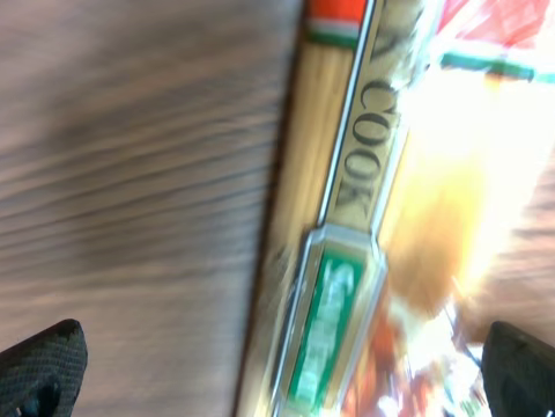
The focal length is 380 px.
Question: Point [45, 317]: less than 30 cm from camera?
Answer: Yes

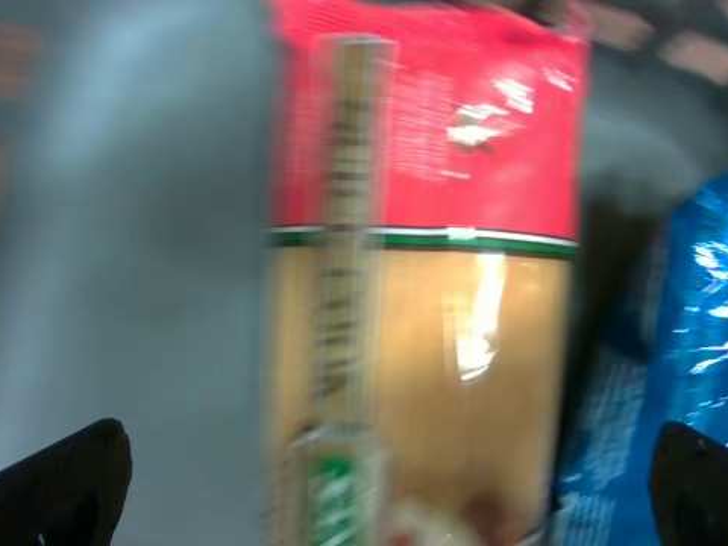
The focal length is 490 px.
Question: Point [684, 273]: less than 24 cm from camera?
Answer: Yes

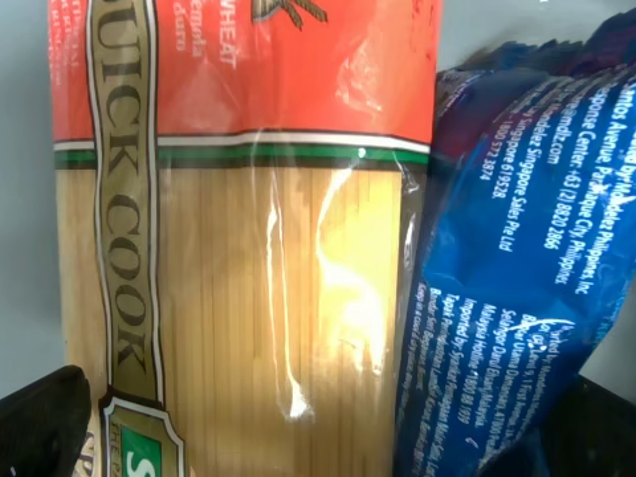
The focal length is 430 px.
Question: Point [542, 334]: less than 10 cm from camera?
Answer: Yes

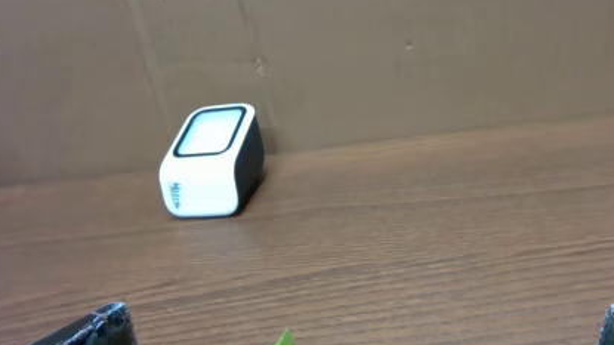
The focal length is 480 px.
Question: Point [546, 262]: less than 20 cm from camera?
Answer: No

